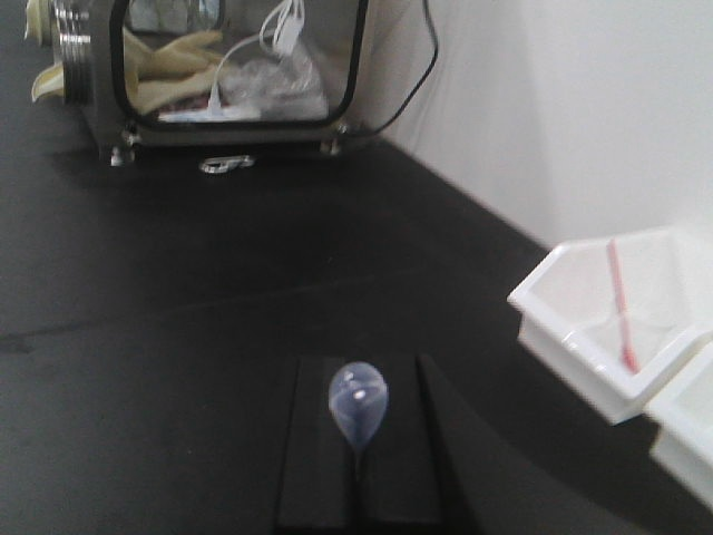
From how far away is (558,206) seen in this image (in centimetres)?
83.9

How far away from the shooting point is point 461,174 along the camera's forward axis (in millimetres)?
1014

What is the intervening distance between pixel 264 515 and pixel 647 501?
0.506 m

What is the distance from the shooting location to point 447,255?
78.3cm

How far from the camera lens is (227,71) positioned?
3.026ft

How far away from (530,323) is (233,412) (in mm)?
326

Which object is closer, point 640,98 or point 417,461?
point 417,461

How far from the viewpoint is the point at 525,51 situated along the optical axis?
34.14 inches

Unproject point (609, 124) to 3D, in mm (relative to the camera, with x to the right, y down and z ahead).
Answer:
(345, -172, 750)

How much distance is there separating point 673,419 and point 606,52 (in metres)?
0.497

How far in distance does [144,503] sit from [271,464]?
1.187 feet

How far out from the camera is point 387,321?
2.054ft

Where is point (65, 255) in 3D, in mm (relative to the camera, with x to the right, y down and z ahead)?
(-325, 6, 622)

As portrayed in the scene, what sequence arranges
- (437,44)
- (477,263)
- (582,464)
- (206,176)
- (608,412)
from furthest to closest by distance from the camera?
(437,44), (206,176), (477,263), (608,412), (582,464)

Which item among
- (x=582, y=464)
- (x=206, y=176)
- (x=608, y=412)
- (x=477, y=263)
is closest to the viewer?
(x=582, y=464)

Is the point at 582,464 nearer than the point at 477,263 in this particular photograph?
Yes

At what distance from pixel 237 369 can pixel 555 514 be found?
47.3 cm

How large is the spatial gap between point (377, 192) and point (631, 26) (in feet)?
1.446

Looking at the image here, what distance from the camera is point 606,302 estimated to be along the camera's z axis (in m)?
0.630

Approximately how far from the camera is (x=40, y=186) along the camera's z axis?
2.473ft

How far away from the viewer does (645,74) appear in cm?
70.0

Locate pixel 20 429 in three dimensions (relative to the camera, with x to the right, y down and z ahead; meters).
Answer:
(-0.252, 0.135, 0.419)

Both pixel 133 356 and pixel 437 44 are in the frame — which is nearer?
pixel 133 356
